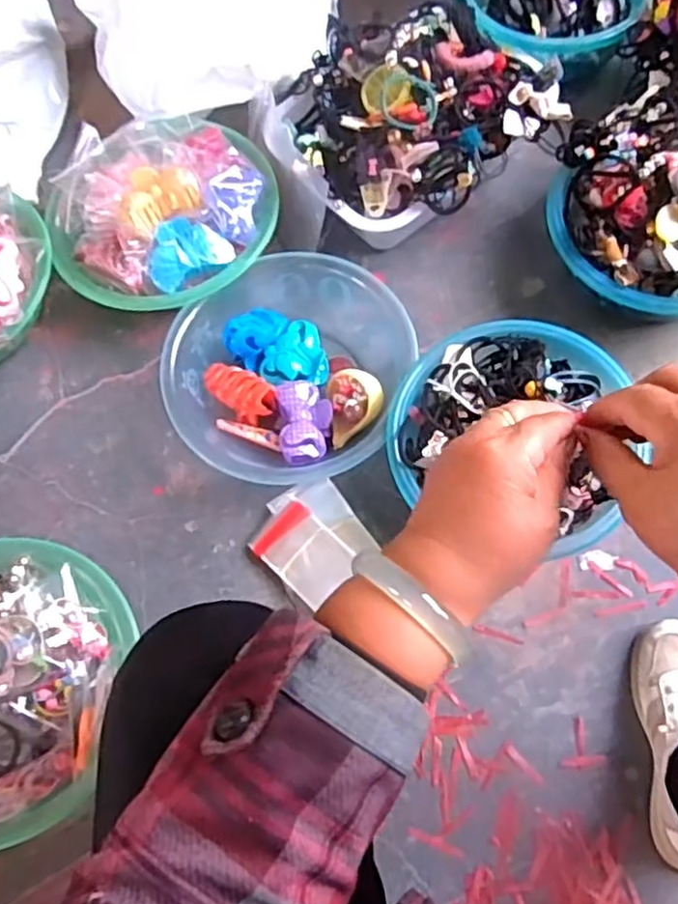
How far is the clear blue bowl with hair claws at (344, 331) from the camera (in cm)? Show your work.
Edge pixels: (159, 357), (418, 356)
Actual span ≈ 25.7 cm
Apparent span = √((418 − 159)² + (357 − 356)²) = 259 px
Focal length ≈ 700 px
Distance = focal length × actual span / apparent span = 700 × 25.7 / 259 = 69.5 cm
